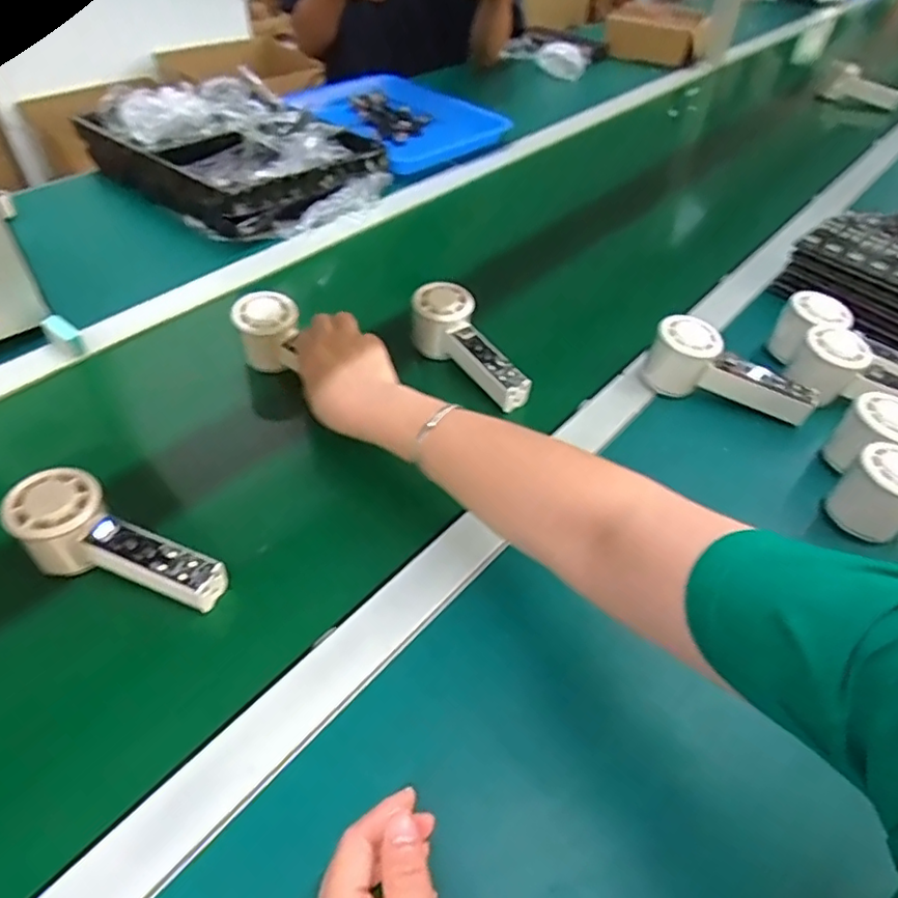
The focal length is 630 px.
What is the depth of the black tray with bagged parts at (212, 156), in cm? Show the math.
Endpoints: (72, 121), (391, 178)
Real size: about 45.1 cm
Size in the image = sqrt((391 - 72)^2 + (178 - 121)^2) = 324 px
Depth = focal length * real size / size in the image = 630 * 45.1 / 324 = 87.7 cm
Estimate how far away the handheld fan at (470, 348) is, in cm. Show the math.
Endpoints: (420, 286), (508, 413)
Real size: about 15.1 cm
Size in the image = sqrt((508 - 420)^2 + (413 - 286)^2) = 155 px
Depth = focal length * real size / size in the image = 630 * 15.1 / 155 = 61.4 cm
